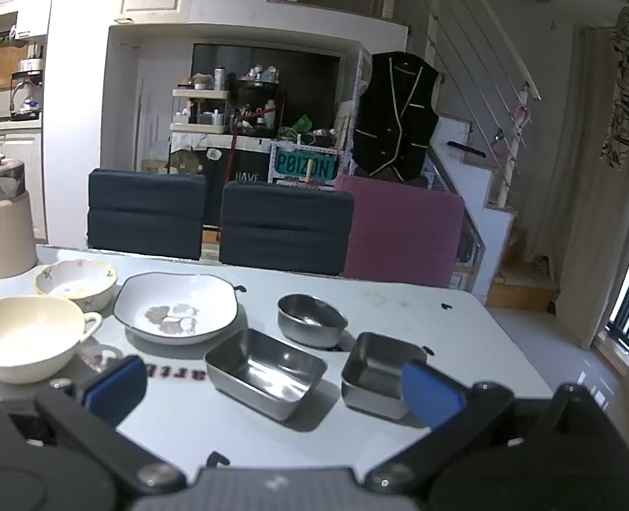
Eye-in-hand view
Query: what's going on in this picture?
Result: a gripper is held over a white table with some bowls, a dish and metal containers on it, with chairs and a staircase behind.
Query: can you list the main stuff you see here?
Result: white table, bowls, a white dish, metal containers, chairs, black vest, stairs, curtain, gripper
Query: What distance is the spot at (73, 198) from the camera at?
Result: Approx. 1.99 m
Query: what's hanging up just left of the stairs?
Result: a black vest with light trim
Query: From this vantage point, how far off is the spot at (193, 167)?
Result: Approx. 2.12 m
